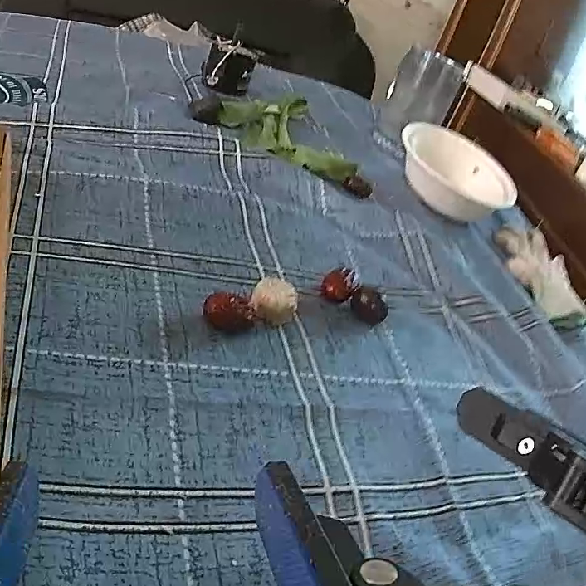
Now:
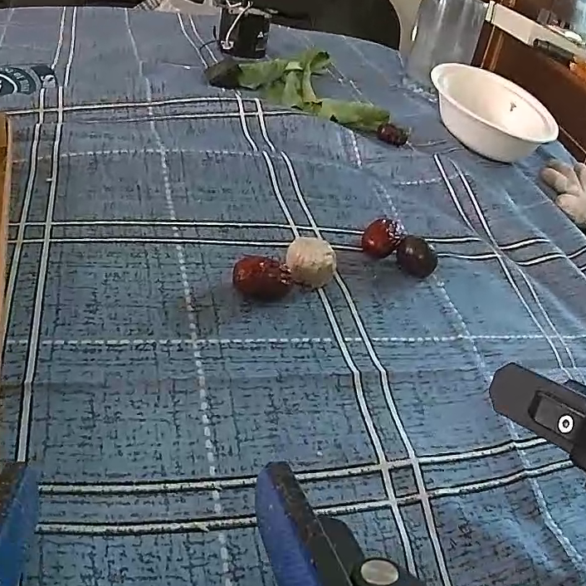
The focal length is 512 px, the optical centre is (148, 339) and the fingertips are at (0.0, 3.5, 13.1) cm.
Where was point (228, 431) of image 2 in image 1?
[193, 447]
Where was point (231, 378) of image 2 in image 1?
[198, 400]
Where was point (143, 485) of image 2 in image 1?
[116, 489]
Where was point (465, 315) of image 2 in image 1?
[409, 362]
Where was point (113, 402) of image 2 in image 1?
[91, 412]
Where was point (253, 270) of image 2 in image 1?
[223, 305]
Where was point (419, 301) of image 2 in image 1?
[368, 346]
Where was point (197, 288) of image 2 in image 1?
[170, 315]
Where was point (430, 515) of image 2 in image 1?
[366, 535]
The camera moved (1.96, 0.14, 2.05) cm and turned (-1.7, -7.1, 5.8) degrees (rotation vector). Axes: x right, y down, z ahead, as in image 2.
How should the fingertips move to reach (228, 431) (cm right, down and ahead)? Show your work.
Match in image 1: (193, 447)
Lens distortion: small
With the camera's turn undone = (193, 447) rotated by (1.7, 7.1, -5.8) degrees = (268, 425)
Shift in x = 268 - 228 = 40 px
Pixels from centre = 268 - 148 = 120 px
Depth = (focal length * move right - pixels from centre * move ahead) / shift = (512 * 1.96 - 120 * 2.05) / 40 = (1003.52 - 246) / 40 = 757.52 / 40 = 18.9 cm
Right of the camera = (x - centre x) * depth / focal length = (228 - 148) * 18.9 / 512 = 3.0 cm
Down from the camera = (y - centre y) * depth / focal length = (431 - 339) * 18.9 / 512 = 3.4 cm
From the fingertips = (right, down, depth) - fingertips = (3.0, 3.4, 18.9) - (0.0, 3.5, 13.1) = (3.0, -0.1, 5.8) cm
If I closed now, would that point be between the fingertips? no
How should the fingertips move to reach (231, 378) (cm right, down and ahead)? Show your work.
Match in image 1: (198, 400)
Lens distortion: small
With the camera's turn undone = (198, 400) rotated by (1.7, 7.1, -5.8) degrees = (268, 377)
Shift in x = 268 - 231 = 37 px
Pixels from centre = 268 - 148 = 120 px
Depth = (focal length * move right - pixels from centre * move ahead) / shift = (512 * 1.96 - 120 * 2.05) / 37 = (1003.52 - 246) / 37 = 757.52 / 37 = 20.5 cm
Right of the camera = (x - centre x) * depth / focal length = (231 - 148) * 20.5 / 512 = 3.3 cm
Down from the camera = (y - centre y) * depth / focal length = (378 - 339) * 20.5 / 512 = 1.6 cm
From the fingertips = (right, down, depth) - fingertips = (3.3, 1.6, 20.5) - (0.0, 3.5, 13.1) = (3.3, -1.9, 7.4) cm
If I closed now, would that point be between the fingertips? no
